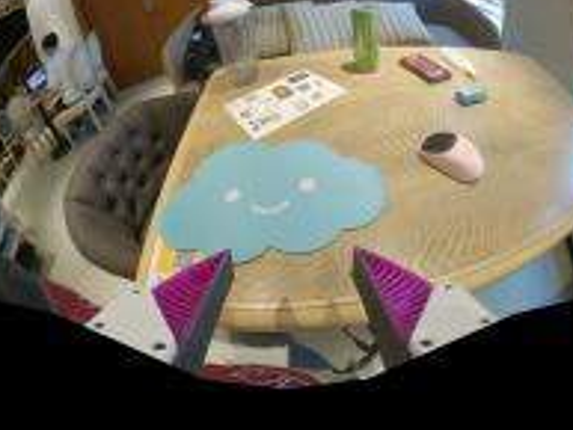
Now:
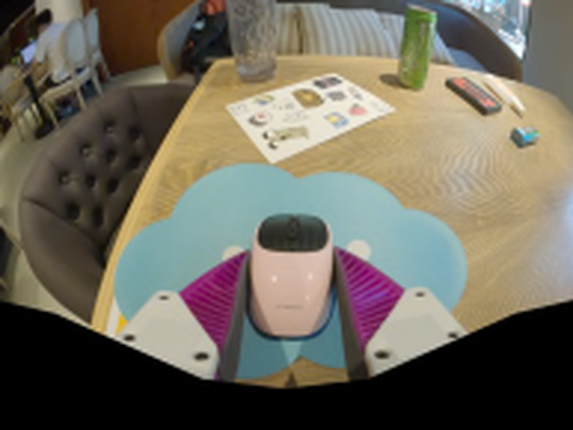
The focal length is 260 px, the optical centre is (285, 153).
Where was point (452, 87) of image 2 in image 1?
[404, 65]
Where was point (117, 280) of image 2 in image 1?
[159, 224]
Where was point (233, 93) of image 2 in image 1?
[228, 95]
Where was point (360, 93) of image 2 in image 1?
[322, 82]
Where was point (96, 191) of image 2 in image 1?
[129, 187]
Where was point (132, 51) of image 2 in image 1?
[136, 66]
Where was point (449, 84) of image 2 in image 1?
[402, 63]
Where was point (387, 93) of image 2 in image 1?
[344, 79]
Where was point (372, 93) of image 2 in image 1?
[331, 81]
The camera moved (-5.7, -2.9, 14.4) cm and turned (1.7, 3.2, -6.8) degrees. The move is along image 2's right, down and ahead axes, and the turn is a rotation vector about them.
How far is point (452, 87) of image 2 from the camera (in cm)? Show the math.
In image 1: (404, 65)
Lens distortion: too large to triangulate
Depth ~ 42.5 cm
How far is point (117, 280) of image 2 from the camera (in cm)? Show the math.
In image 1: (159, 224)
Lens distortion: too large to triangulate
Depth ~ 18.1 cm
